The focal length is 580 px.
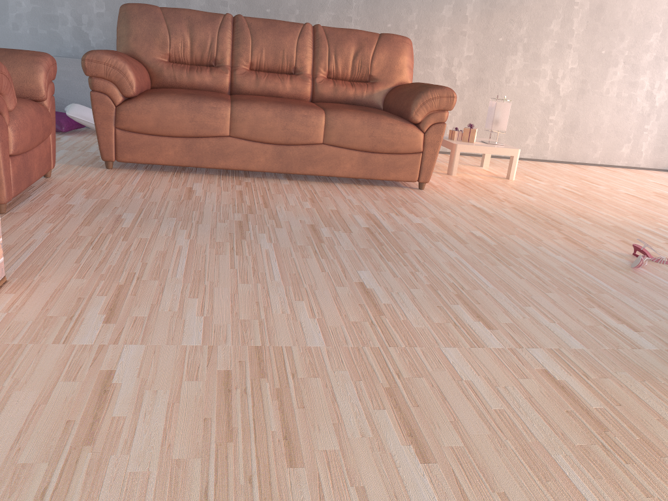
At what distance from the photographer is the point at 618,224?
338cm

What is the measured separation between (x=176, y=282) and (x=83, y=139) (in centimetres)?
283

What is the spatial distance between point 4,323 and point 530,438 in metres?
1.33

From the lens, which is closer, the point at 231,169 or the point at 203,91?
the point at 231,169

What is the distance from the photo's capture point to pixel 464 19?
513 centimetres

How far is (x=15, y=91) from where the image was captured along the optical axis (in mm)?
2734

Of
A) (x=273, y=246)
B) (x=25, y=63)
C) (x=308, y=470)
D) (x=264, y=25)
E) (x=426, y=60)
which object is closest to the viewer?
(x=308, y=470)

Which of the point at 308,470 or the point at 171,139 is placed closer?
the point at 308,470

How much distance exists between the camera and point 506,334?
1.77 metres

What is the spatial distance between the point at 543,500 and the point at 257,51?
3500 millimetres

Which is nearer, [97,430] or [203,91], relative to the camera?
[97,430]

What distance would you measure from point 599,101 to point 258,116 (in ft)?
12.5

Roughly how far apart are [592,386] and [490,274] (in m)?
0.81

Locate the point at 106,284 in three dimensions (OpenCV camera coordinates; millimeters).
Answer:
(-716, 106, 1817)

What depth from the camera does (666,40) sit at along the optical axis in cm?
553

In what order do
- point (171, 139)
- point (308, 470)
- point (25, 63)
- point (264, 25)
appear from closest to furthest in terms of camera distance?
point (308, 470) < point (25, 63) < point (171, 139) < point (264, 25)

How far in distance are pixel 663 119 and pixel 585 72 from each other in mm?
1030

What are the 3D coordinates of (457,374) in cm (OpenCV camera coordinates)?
(32, 32, 150)

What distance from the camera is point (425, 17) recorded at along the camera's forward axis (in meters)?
5.07

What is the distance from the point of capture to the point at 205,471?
3.50 feet

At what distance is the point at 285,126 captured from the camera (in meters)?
3.42

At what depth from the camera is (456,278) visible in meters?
2.21

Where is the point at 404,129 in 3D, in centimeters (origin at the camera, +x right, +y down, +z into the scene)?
(44, -74, 356)
